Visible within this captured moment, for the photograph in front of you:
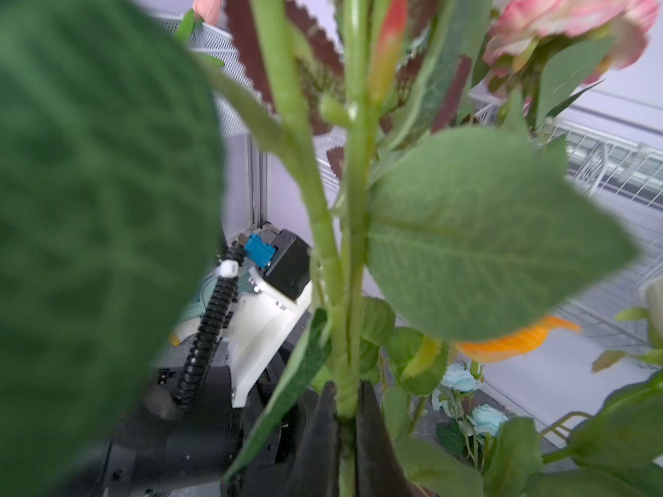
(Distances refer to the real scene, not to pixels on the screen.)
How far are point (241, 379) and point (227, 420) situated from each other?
0.063 feet

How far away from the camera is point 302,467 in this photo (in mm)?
62

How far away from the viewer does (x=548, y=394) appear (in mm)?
416

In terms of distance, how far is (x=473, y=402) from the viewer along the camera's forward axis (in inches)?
17.68

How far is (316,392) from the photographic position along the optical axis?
164mm

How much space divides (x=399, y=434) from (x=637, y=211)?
356 mm

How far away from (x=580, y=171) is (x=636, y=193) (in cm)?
5.6

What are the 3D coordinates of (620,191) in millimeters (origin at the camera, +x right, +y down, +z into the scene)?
(323, -59, 298)

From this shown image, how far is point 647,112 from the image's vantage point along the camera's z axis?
0.868ft

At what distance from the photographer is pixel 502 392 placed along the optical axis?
0.46 metres

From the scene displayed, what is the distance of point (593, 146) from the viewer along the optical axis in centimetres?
29.5

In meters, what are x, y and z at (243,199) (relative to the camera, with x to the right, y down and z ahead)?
(-0.187, -0.099, 0.605)

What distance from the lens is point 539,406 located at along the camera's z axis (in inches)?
16.87

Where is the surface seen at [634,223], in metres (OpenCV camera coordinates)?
(0.345, -0.027, 0.304)

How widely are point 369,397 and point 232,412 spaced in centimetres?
10.4

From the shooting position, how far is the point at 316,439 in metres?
0.07

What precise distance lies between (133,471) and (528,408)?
53.1cm
